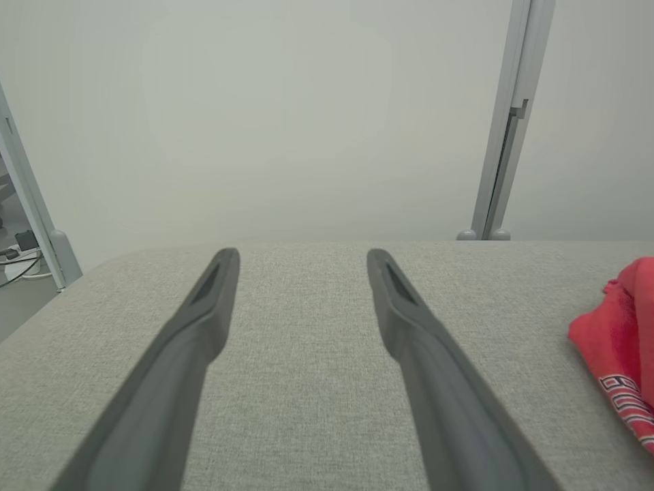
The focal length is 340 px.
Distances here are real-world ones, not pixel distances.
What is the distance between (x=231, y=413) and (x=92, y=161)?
2.358 feet

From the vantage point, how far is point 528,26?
0.54 meters

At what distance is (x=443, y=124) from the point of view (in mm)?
624

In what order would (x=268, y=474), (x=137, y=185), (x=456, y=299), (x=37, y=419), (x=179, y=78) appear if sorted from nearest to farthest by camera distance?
(x=268, y=474) < (x=37, y=419) < (x=456, y=299) < (x=179, y=78) < (x=137, y=185)

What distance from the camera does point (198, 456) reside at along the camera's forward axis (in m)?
0.19

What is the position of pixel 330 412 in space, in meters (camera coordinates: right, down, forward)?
(0.002, 0.108, 0.217)

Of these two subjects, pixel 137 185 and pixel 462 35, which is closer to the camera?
pixel 462 35

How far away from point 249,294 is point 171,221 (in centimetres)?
52.1

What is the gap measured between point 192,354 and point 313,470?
0.519 feet

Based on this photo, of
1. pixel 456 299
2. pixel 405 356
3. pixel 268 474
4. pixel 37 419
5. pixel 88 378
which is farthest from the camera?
pixel 456 299

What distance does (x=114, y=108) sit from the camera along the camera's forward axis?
0.64 metres

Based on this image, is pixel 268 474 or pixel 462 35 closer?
pixel 268 474

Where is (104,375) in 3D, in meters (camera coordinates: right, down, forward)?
(-0.173, 0.101, 0.248)

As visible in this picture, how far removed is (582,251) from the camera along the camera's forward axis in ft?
1.31

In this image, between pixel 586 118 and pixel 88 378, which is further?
pixel 586 118

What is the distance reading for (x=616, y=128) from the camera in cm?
61.4

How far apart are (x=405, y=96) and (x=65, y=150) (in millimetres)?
725

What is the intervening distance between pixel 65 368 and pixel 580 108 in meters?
0.83

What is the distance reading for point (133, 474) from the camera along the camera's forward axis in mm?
49

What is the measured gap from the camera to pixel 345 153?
65.8 cm

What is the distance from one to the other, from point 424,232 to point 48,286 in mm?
1188

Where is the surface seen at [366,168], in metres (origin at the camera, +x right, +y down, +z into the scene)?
(0.080, -0.157, 0.671)

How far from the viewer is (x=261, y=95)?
612mm
